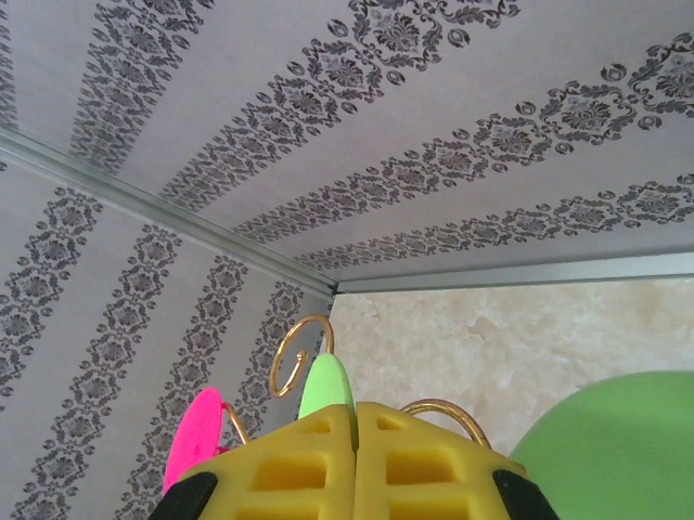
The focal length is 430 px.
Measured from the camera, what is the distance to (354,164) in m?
0.45

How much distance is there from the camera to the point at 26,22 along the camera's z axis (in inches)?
14.92

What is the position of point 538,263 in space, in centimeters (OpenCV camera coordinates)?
(24.5, -0.1, 54.6)

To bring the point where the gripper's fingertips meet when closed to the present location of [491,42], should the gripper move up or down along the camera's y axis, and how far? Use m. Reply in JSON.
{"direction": "up", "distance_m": 0.176}

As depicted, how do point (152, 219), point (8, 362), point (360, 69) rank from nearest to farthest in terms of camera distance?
point (360, 69)
point (8, 362)
point (152, 219)

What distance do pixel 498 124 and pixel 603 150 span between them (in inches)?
3.27

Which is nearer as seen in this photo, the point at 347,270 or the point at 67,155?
the point at 67,155

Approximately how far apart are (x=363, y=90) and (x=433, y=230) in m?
0.25

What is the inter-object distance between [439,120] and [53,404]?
2.216ft

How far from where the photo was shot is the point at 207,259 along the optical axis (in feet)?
2.58

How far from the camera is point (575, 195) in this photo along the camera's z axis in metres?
0.39

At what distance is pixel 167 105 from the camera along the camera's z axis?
0.44 meters

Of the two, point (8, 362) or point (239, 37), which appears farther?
point (8, 362)

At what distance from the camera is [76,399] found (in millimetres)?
652

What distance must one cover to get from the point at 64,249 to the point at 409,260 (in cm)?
53.8

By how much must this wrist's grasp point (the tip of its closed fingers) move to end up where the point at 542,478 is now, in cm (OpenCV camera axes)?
(5.3, 2.4, 2.3)

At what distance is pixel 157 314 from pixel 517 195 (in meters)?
0.60

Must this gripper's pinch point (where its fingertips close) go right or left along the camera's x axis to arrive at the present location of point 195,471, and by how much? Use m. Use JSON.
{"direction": "left", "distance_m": 0.024}

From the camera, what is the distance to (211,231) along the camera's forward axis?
2.547 feet

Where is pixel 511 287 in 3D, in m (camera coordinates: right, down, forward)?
(0.207, 0.029, 0.539)

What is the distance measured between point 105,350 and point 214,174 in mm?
348

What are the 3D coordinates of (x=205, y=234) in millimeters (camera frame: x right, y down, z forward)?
(-257, -55, 773)

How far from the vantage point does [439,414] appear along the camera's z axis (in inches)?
21.67

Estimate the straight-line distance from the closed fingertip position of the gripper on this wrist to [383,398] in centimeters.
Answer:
57.6

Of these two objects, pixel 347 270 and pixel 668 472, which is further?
pixel 347 270

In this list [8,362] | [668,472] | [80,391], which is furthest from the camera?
[80,391]

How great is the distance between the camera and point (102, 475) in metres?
0.66
